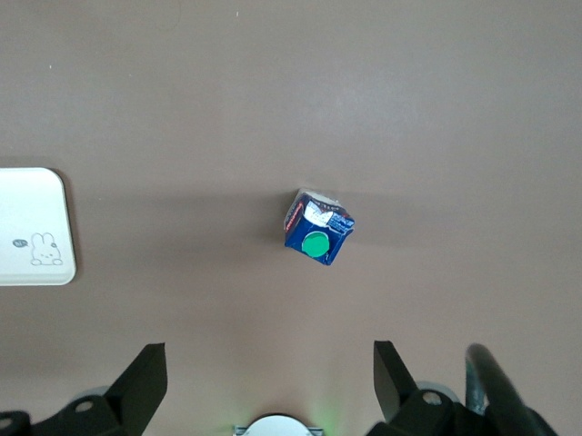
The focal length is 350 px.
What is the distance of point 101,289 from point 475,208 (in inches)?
27.63

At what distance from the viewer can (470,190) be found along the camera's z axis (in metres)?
0.606

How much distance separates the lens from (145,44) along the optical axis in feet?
1.869

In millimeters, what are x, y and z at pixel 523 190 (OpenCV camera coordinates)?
(398, -51, 603)

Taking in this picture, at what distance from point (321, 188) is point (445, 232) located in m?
0.234

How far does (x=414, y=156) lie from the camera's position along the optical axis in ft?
1.956

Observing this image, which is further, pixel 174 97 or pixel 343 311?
pixel 343 311

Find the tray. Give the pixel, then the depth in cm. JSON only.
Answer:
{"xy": [32, 227], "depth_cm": 63.6}

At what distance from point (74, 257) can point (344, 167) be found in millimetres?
521

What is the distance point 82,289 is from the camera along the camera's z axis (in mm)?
666

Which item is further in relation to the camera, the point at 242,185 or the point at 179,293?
the point at 179,293

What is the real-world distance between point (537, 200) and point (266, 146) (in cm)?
47.9

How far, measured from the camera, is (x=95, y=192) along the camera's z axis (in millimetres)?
624

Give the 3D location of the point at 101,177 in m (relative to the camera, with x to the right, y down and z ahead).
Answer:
(-0.339, -0.074, 0.619)

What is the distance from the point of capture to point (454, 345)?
67.1 cm

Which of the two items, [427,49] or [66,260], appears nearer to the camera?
[427,49]

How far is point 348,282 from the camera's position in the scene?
2.127 ft

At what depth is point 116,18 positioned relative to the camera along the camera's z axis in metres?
0.562

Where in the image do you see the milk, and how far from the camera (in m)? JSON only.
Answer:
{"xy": [316, 229], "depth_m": 0.467}
